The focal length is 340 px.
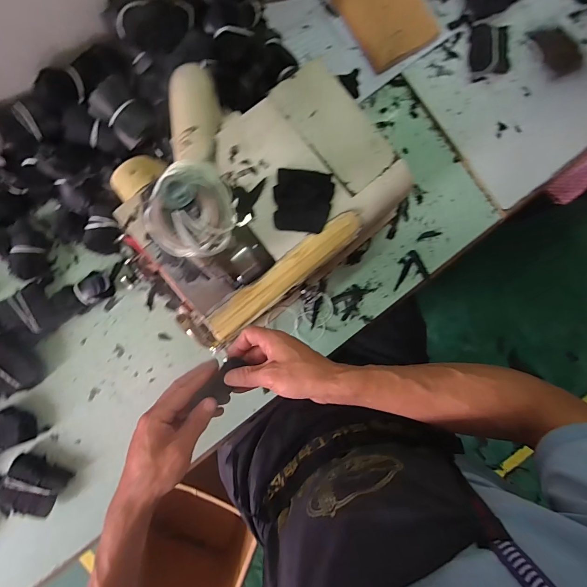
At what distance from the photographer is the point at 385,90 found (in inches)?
24.37

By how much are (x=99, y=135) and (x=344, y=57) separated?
1.439 ft

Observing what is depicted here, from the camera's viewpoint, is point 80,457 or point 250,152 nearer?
point 250,152

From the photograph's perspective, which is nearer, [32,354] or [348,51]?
[32,354]

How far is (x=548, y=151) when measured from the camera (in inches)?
25.54

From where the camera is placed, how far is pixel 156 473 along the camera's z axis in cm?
32.4

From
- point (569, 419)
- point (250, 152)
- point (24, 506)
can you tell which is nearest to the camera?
point (569, 419)

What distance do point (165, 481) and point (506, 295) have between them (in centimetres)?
147.3

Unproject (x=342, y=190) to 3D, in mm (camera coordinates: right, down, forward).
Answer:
(64, -135, 444)

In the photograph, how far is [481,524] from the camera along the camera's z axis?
0.24 meters

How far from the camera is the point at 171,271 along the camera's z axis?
1.389 feet

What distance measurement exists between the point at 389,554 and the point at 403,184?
1.356ft

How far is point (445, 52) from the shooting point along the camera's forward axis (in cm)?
62.9

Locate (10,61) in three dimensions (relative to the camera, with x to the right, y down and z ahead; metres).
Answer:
(-0.342, -0.281, 0.409)

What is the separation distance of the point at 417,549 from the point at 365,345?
0.39 metres

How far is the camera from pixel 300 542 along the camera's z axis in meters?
0.31

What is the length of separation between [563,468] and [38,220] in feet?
2.40

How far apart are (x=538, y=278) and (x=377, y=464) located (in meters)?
1.40

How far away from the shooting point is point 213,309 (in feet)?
1.40

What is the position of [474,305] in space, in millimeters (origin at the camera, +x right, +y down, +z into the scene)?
(752, 51, 1403)

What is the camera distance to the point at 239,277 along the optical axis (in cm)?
42.9

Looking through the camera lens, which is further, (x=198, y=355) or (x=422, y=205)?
(x=422, y=205)

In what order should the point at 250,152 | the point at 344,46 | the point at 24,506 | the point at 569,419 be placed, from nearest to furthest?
the point at 569,419, the point at 250,152, the point at 24,506, the point at 344,46
